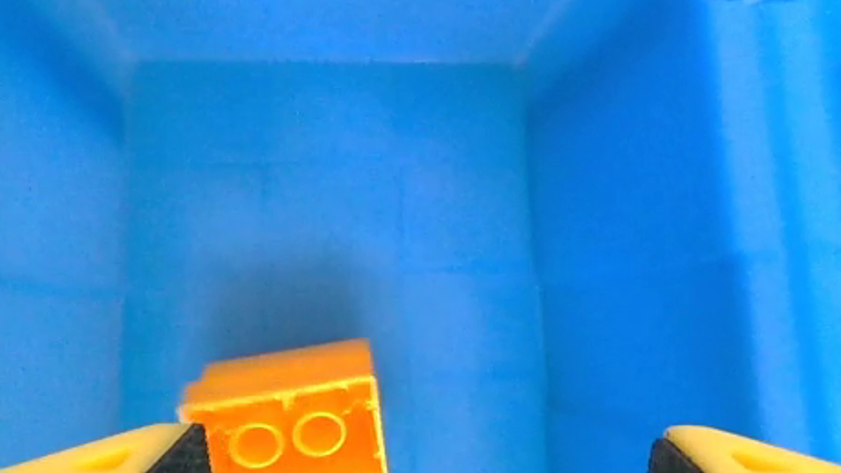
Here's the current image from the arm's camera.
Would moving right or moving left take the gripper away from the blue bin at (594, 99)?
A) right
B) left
B
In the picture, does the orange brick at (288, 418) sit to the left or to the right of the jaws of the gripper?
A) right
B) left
B
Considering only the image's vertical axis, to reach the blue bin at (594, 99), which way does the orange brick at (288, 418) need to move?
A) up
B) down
A
